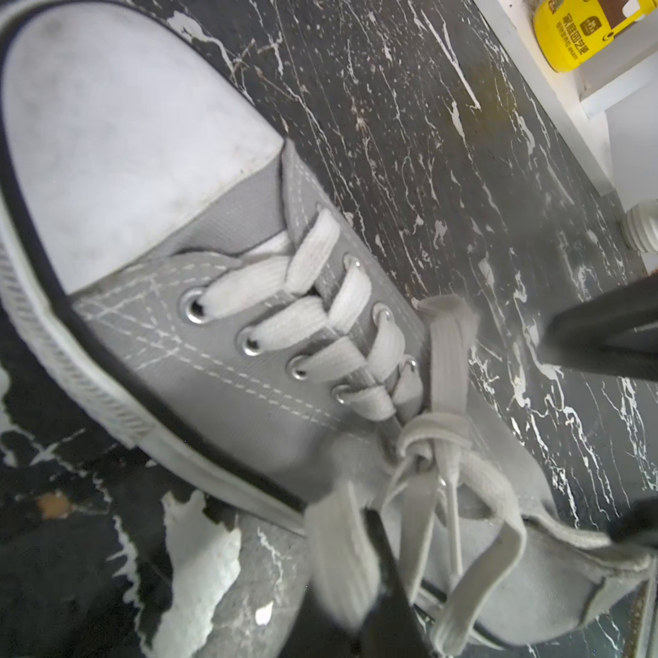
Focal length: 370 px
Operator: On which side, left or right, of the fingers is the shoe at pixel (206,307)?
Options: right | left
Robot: left
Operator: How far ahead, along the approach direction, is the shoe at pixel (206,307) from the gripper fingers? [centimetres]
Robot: 1.8 centimetres.
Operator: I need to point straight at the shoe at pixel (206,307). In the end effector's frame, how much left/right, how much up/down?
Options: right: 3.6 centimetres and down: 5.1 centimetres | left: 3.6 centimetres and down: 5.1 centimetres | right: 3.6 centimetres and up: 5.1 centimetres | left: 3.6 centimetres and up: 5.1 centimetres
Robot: left: 3.6 centimetres and up: 5.1 centimetres
